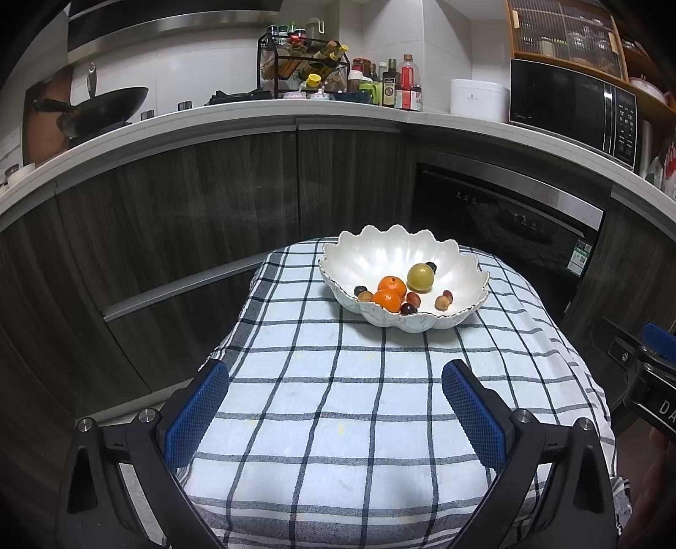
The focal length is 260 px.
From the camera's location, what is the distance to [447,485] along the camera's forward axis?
0.178 meters

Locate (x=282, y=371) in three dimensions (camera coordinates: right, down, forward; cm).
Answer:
(-6.5, 10.4, 30.5)

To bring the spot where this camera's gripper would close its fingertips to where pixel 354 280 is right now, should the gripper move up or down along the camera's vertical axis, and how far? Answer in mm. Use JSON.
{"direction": "up", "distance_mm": 47}

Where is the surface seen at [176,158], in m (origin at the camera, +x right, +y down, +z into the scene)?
(-0.329, -0.268, 0.417)

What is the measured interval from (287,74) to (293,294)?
0.961m

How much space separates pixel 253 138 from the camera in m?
0.492

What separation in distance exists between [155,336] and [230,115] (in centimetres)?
57.3

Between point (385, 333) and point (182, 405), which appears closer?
point (182, 405)

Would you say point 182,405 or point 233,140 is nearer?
point 182,405

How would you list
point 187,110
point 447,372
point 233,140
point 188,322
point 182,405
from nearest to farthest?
point 182,405
point 447,372
point 187,110
point 233,140
point 188,322

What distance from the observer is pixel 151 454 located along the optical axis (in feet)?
0.155

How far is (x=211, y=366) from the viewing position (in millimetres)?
95

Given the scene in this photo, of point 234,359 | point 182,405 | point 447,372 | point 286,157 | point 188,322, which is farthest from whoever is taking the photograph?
point 188,322

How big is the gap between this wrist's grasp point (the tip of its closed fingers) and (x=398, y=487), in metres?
0.171

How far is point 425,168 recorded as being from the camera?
0.723m

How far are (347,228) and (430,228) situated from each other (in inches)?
10.83

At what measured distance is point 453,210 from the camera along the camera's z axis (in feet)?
2.300

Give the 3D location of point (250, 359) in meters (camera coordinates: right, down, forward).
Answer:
(-0.110, 0.094, 0.319)

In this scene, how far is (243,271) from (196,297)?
0.142m

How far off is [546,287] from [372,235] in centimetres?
48.9

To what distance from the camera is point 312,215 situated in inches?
27.18

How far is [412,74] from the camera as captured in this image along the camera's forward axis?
0.651 m

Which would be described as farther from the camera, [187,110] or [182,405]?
[187,110]

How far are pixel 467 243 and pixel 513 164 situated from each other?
28.6 centimetres

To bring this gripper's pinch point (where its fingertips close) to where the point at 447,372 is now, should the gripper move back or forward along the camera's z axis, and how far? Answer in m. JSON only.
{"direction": "back", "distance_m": 0.028}

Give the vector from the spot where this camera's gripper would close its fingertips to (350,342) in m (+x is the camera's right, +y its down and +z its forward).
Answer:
(0.021, 0.041, 0.222)

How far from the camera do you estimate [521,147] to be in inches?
17.30
